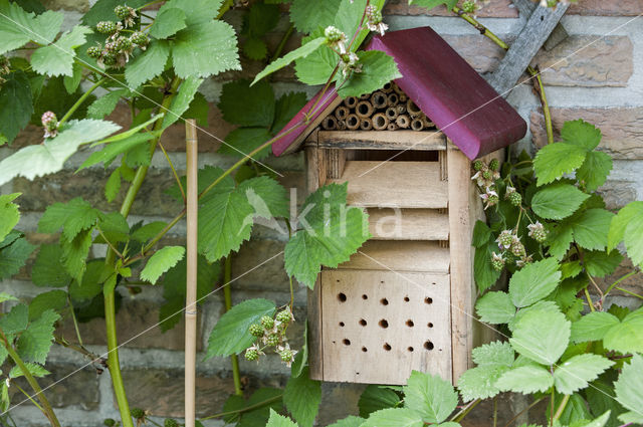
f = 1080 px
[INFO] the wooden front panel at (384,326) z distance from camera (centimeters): 87.8
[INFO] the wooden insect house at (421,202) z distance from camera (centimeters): 84.5
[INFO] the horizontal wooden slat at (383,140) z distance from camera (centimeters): 84.5
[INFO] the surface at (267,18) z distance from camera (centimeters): 97.0
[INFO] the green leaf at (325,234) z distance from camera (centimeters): 83.9
